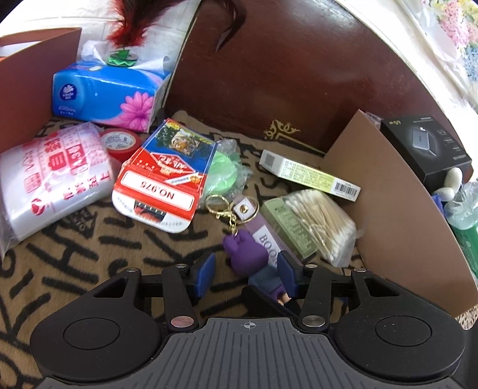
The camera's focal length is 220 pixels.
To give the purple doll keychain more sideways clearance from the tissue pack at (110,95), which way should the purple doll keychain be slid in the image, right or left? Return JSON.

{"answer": "right"}

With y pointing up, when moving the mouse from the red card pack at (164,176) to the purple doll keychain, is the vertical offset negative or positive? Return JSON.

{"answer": "negative"}

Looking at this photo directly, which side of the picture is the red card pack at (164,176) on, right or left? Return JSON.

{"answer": "left"}

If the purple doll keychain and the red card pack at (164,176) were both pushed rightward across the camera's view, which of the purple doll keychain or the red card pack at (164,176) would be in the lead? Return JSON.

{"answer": "the purple doll keychain"}

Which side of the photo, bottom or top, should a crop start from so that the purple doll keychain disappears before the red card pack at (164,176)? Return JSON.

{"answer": "bottom"}

